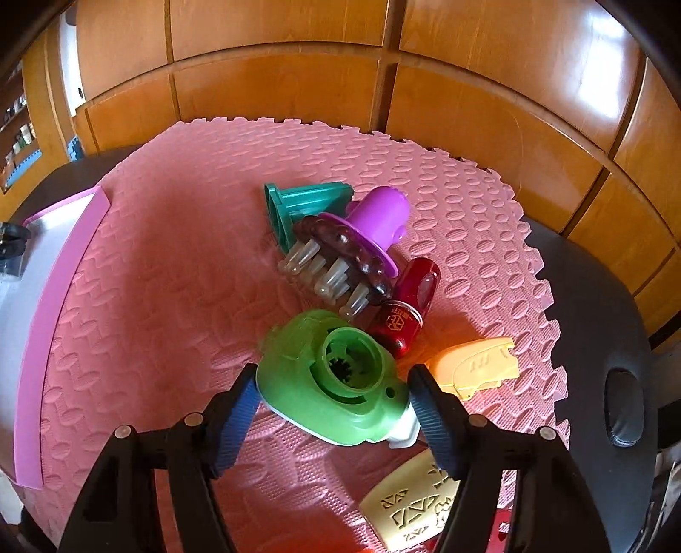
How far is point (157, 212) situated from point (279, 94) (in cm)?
26.9

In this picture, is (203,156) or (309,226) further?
(203,156)

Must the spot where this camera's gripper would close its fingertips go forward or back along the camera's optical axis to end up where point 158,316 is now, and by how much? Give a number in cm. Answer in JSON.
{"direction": "forward", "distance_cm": 1.9}

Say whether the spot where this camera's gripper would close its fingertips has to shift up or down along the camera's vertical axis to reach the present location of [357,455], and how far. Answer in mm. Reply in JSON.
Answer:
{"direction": "down", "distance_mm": 45}

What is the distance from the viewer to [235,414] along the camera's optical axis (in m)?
0.08

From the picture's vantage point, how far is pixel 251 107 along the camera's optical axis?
0.33 meters

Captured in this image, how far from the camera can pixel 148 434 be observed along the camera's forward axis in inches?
2.44

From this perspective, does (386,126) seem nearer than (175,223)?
No

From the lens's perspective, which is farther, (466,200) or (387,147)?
(387,147)

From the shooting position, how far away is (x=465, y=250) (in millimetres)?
208

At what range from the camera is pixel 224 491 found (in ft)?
0.32

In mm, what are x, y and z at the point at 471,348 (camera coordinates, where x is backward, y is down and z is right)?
(-127, 28, 74)

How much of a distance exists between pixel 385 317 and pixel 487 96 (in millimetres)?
351

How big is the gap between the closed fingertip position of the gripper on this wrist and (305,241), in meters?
0.07

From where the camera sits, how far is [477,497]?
0.04m

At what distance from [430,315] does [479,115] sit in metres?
0.32

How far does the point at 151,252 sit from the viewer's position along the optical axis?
0.579ft

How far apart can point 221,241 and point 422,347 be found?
16.5 cm

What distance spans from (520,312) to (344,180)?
8.06 inches

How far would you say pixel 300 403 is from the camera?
0.09 m

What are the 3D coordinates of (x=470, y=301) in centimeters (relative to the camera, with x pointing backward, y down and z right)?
(-17.8, 0.4, 10.2)

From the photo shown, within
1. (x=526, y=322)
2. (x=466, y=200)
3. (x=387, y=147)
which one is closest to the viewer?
(x=526, y=322)

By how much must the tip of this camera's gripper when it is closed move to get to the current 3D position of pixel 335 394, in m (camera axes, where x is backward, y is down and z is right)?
(0.038, 0.000, -0.001)

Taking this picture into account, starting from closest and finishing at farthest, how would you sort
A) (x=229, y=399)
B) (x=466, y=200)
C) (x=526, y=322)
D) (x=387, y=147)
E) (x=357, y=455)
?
(x=229, y=399) < (x=357, y=455) < (x=526, y=322) < (x=466, y=200) < (x=387, y=147)

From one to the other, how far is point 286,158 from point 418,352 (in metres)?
0.24

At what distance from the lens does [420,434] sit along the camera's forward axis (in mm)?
124

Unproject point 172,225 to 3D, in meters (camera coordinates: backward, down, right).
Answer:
(-0.195, -0.063, -0.144)
